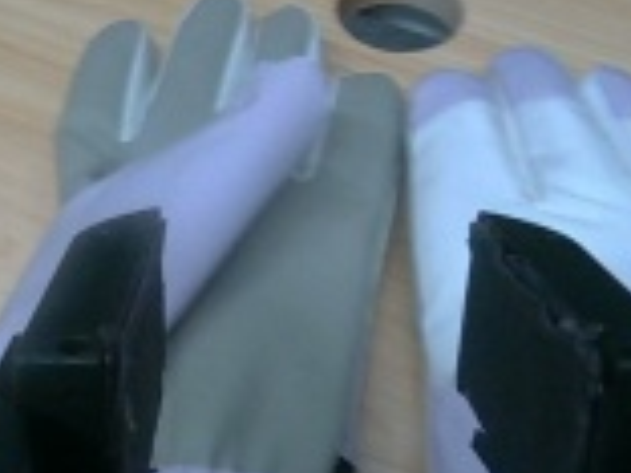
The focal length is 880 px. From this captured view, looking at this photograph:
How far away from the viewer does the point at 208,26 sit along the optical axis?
31.4cm

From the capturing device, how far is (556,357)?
0.263 feet

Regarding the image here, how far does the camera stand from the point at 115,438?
73mm

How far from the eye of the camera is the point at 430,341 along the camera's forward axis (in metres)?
0.24

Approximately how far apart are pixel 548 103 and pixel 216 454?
0.486ft

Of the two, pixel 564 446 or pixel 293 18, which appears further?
pixel 293 18

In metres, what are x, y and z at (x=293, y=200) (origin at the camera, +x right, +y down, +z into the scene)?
(-0.007, -0.011, 0.262)

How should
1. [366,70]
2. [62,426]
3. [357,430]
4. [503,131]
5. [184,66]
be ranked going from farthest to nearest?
[366,70] > [184,66] > [503,131] > [357,430] > [62,426]

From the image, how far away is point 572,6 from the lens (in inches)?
14.09

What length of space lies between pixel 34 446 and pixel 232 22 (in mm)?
261

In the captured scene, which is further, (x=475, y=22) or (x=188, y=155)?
(x=475, y=22)

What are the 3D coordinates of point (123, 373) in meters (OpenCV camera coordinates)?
(-0.017, 0.012, 0.075)

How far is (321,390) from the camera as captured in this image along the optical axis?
22.4cm

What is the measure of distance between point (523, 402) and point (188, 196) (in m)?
0.16

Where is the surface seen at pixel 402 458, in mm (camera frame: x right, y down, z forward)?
(23, 61, 242)

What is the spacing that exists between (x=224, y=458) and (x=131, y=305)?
13.6 centimetres

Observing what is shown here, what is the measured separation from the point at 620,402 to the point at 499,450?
2.1 cm

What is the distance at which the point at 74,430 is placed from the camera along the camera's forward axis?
0.236 feet

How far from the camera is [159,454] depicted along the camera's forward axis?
0.680ft

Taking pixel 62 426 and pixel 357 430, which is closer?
pixel 62 426

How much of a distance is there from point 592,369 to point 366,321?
170 mm

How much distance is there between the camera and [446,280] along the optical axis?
0.24 metres

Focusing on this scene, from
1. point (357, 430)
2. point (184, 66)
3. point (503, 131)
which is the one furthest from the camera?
point (184, 66)
